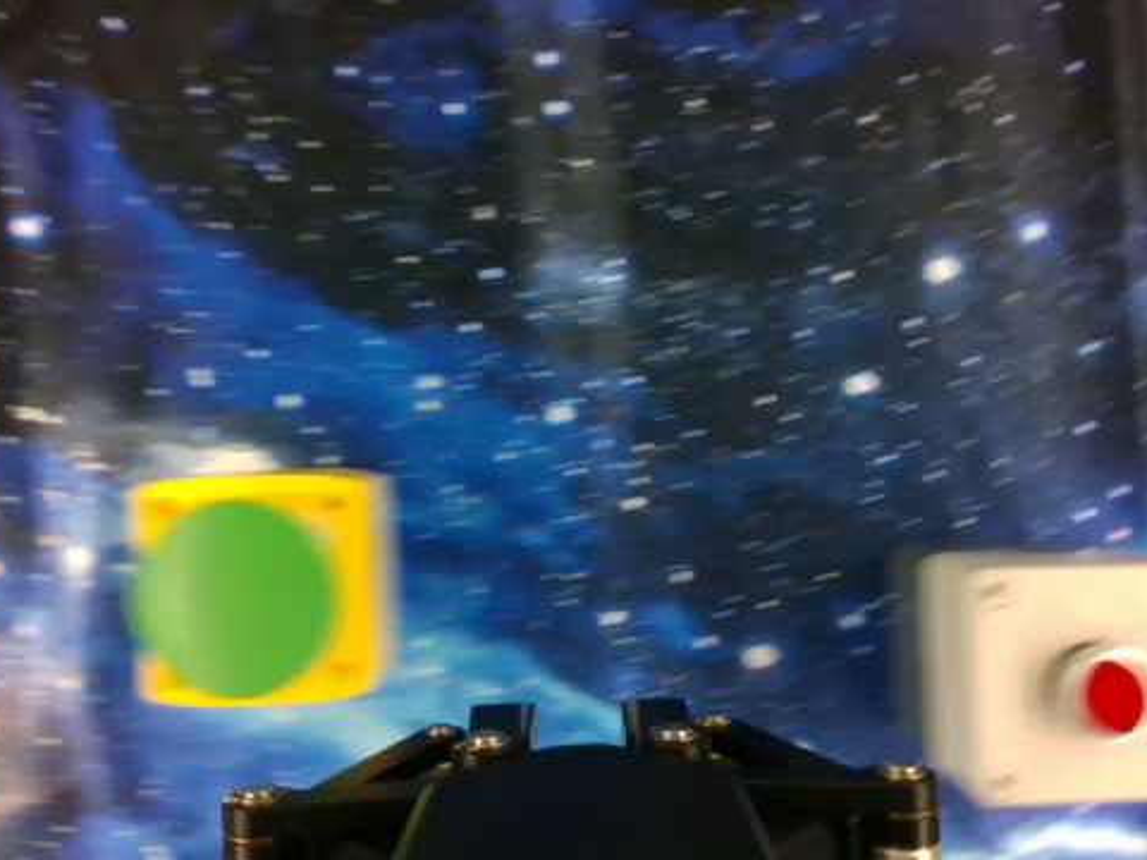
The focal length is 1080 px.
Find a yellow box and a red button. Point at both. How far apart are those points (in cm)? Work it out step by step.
Yellow box: at (342, 500), depth ≈ 35.6 cm
Red button: at (1112, 689), depth ≈ 32.7 cm
Gap in the image plane ≈ 24.5 cm
Depth gap = 35.6 − 32.7 = 2.9 cm
Distance = √(gap in the image plane² + depth gap²) = √(24.5² + 2.9²) = 24.7 cm
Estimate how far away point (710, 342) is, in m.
0.41
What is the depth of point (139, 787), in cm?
41.2
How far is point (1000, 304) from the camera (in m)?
0.42
